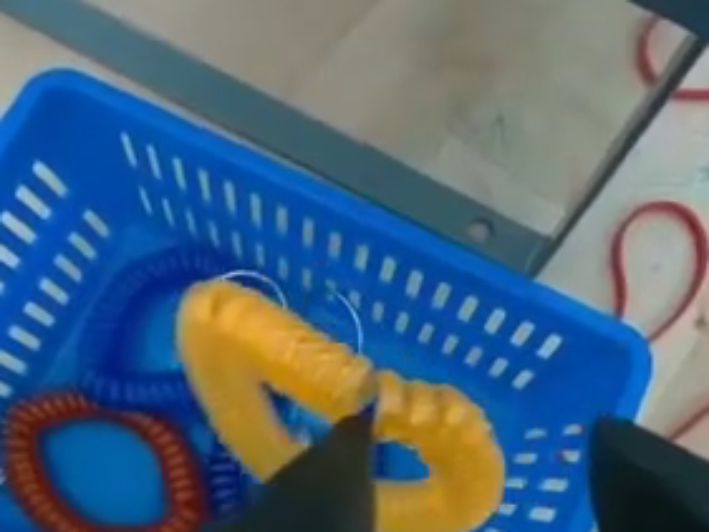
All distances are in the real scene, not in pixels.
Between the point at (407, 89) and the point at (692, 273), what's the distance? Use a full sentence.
Measured in 3D, the distance from the point at (407, 89) to the point at (692, 273) is 10.1 centimeters.
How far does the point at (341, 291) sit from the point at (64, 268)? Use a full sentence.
Taking depth into account, the point at (64, 268) and the point at (341, 291) are 7.2 centimeters apart.
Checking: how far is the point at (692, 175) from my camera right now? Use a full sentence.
The estimated depth of the point at (692, 175) from the camera is 24.1 centimeters.
